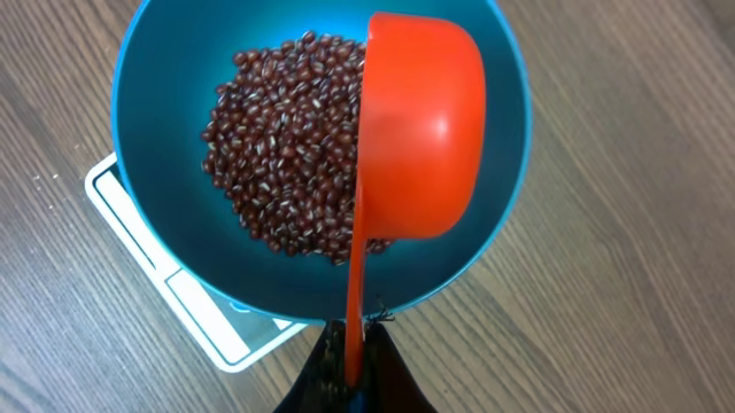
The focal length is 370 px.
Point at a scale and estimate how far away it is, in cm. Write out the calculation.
Position in the image: (236, 334)
Edge pixels: (85, 187), (268, 352)
Apparent size = √((268 − 85)² + (352 − 187)²) = 246 px
Actual size ≈ 14.8 cm
Distance = focal length × actual size / apparent size = 370 × 14.8 / 246 = 22.3 cm
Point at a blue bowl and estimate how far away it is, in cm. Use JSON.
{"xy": [187, 33], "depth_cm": 16.3}
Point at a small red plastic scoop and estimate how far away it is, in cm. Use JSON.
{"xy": [422, 110], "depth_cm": 9.1}
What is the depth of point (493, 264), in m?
0.258
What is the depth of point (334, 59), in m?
0.200
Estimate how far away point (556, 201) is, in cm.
26.3
